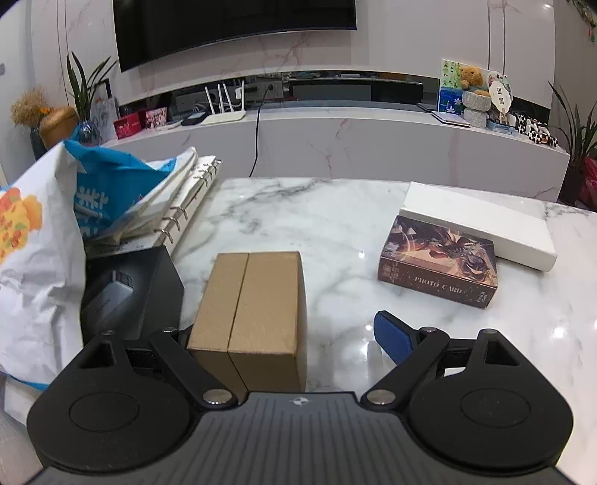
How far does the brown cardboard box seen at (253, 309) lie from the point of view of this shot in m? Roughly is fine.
0.11 metres.
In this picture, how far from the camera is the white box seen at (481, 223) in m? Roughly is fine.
0.20 metres.
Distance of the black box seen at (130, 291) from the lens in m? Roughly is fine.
0.14 metres.
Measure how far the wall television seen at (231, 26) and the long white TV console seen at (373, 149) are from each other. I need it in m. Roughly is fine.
0.85 metres.
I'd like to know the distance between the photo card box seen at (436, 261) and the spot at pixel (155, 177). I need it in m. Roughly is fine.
0.22 metres.
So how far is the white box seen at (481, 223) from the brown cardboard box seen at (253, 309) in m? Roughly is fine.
0.20 metres.
